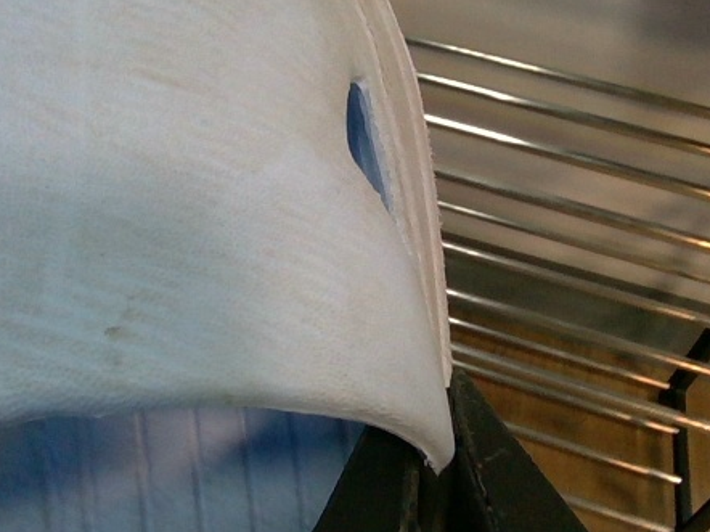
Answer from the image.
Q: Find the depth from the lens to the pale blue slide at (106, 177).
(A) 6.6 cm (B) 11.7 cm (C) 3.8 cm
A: A
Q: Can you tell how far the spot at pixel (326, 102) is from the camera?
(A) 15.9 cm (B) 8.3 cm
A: B
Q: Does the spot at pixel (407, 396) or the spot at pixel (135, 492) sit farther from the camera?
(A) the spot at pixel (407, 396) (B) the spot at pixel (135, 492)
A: B
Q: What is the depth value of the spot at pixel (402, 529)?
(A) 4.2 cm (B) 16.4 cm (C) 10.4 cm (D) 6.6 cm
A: D
